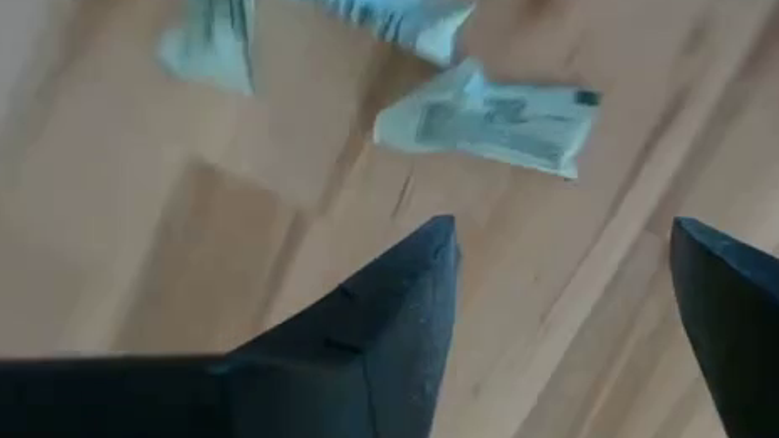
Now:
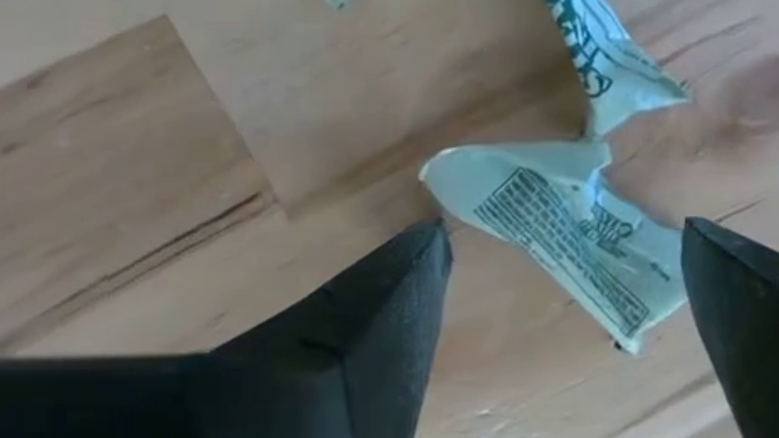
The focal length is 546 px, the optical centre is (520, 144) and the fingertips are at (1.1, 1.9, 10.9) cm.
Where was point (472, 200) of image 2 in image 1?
[410, 136]
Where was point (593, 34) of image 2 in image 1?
[394, 8]
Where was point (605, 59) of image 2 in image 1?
[409, 18]
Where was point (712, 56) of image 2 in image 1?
out of view
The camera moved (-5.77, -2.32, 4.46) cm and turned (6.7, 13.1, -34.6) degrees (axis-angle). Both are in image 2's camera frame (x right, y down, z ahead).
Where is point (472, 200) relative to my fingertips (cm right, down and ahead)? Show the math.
Match in image 1: (410, 136)
Lens distortion: small
Without the rotation = (410, 136) rotated by (-6.7, -13.1, 34.6) degrees = (287, 94)
Shift in x = 287 − 472 = -185 px
Pixels from centre = 287 − 520 = -233 px
Depth = (focal length × move right − pixels from centre × move ahead) ÷ shift = (546 × (-5.77) − (-233) × 4.46) ÷ (-185) = (-3150.42 − (-1039.18)) ÷ (-185) = -2111.24 ÷ (-185) = 11.4 cm
Right of the camera = (x − centre x) × depth ÷ focal length = (472 − 520) × 11.4 ÷ 546 = -1.0 cm
Down from the camera = (y − centre y) × depth ÷ focal length = (200 − 144) × 11.4 ÷ 546 = 1.2 cm
Offset = (right, down, depth) − fingertips = (-1.0, 1.2, 11.4) − (1.1, 1.9, 10.9) = (-2.1, -0.7, 0.5) cm
If I closed now, would that point be between the fingertips? maybe
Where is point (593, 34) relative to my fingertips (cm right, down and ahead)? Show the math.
Match in image 1: (394, 8)
Lens distortion: small
Without the rotation = (394, 8) rotated by (-6.7, -13.1, 34.6) degrees = (354, -21)
Shift in x = 354 − 593 = -239 px
Pixels from centre = 354 − 520 = -166 px
Depth = (focal length × move right − pixels from centre × move ahead) ÷ shift = (546 × (-5.77) − (-166) × 4.46) ÷ (-239) = (-3150.42 − (-740.36)) ÷ (-239) = -2410.06 ÷ (-239) = 10.1 cm
Right of the camera = (x − centre x) × depth ÷ focal length = (593 − 520) × 10.1 ÷ 546 = 1.4 cm
Down from the camera = (y − centre y) × depth ÷ focal length = (34 − 144) × 10.1 ÷ 546 = -2.0 cm
Offset = (right, down, depth) − fingertips = (1.4, -2.0, 10.1) − (1.1, 1.9, 10.9) = (0.3, -3.9, -0.8) cm
If I closed now, would that point be between the fingertips? no
